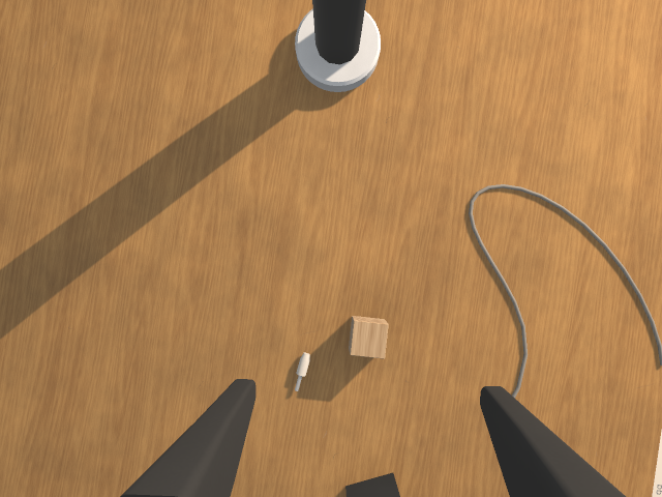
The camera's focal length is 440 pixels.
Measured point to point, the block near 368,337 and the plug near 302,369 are 0.081 m apart.
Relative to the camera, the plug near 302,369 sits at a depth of 0.456 m.
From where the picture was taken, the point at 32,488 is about 0.463 m away.
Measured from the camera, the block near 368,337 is 0.433 m away.
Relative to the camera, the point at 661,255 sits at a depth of 0.470 m.
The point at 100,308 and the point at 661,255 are 0.607 m apart.
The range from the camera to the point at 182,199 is 0.469 m.
